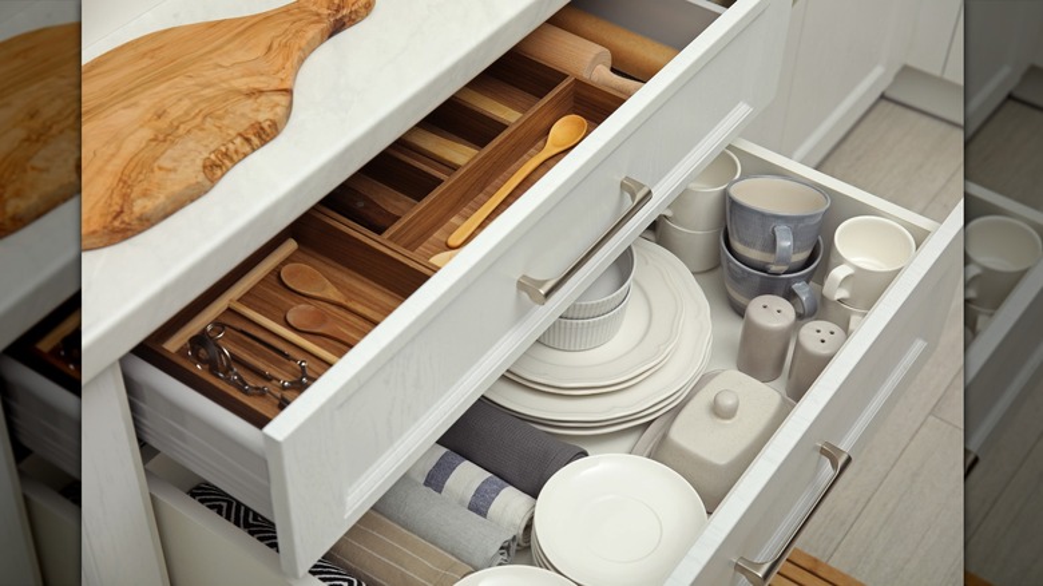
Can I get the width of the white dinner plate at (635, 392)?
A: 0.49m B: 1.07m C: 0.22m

C

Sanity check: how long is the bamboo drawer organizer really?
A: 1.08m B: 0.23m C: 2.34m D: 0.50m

D

